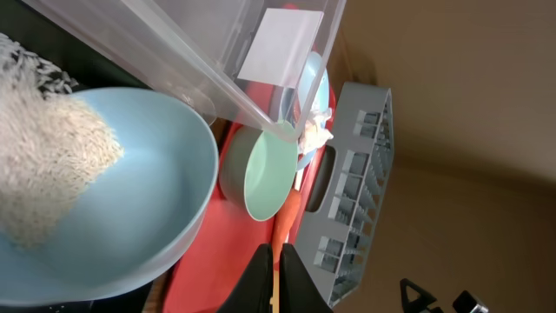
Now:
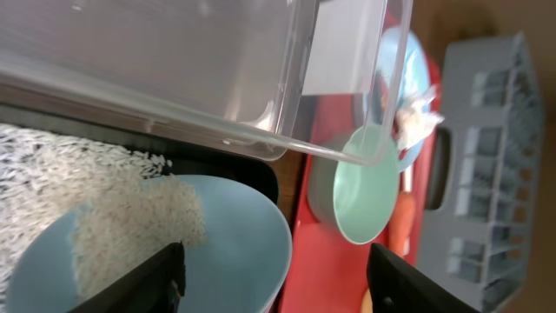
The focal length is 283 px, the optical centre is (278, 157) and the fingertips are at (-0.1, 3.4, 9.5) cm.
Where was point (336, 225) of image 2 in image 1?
[244, 198]
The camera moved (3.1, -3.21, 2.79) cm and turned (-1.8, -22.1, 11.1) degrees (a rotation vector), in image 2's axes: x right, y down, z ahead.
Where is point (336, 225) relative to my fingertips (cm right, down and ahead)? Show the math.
Match in image 1: (244, 198)
Lens distortion: small
Corrected for the turn = (244, 198) rotated by (1.8, 22.1, -11.1) degrees = (362, 185)
Parallax in y = 185 - 225 = -40 px
Pixels from centre = 185 - 157 = 28 px
Depth = (focal length * move down - pixels from centre * move ahead) / parallax = (283 * (-3.21) - 28 * 2.79) / (-40) = (-908.43 - 78.12) / (-40) = -986.55 / (-40) = 24.7 cm
Right of the camera = (x - centre x) * depth / focal length = (336 - 278) * 24.7 / 283 = 5.1 cm
Down from the camera = (y - centre y) * depth / focal length = (225 - 157) * 24.7 / 283 = 5.9 cm
From the fingertips = (right, down, depth) - fingertips = (5.1, 5.9, 24.7) - (-0.1, 3.4, 9.5) = (5.2, 2.5, 15.2) cm
Between the fingers? no
